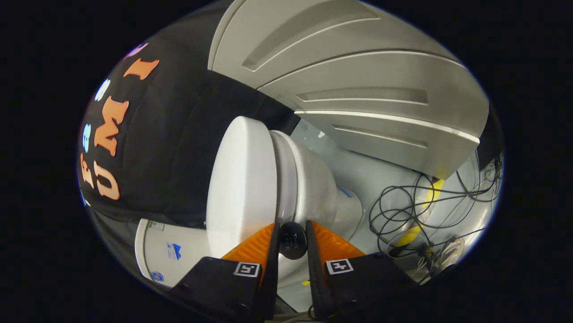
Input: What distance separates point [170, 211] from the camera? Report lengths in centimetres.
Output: Approximately 75.7 cm.
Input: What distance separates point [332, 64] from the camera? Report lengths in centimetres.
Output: Approximately 11.3 cm.
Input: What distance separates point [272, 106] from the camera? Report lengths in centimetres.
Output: Approximately 84.5 cm.
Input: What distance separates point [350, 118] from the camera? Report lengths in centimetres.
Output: Approximately 23.2 cm.
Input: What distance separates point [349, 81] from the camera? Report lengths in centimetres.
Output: Approximately 13.3 cm.
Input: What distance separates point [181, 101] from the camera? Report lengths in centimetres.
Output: Approximately 53.1 cm.
